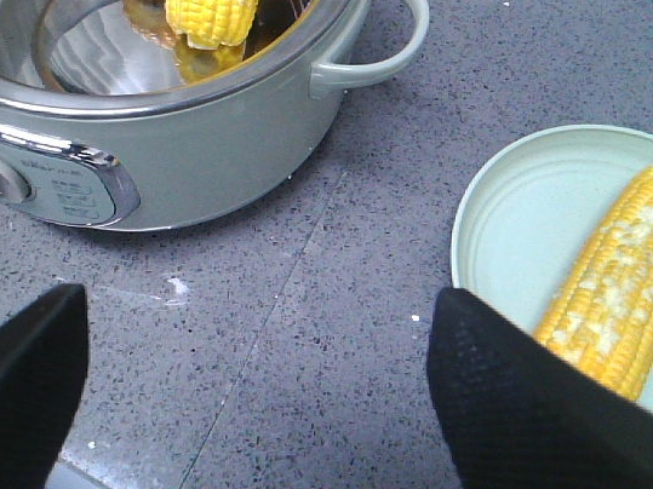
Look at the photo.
Fingertips to the cooker pot near [67, 116]: how far?

5.9in

